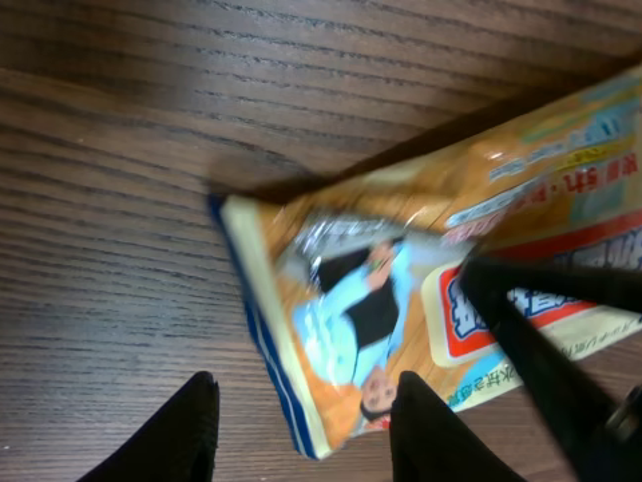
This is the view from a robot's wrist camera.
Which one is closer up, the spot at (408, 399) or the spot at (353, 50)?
spot at (408, 399)

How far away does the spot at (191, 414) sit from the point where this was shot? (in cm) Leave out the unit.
7.2

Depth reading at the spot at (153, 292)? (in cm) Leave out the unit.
15.1

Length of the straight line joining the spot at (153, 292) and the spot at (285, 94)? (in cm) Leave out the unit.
8.2

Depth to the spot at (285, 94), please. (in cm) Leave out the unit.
13.9

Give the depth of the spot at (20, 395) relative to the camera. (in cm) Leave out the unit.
15.1

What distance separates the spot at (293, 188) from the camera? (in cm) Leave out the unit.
15.3

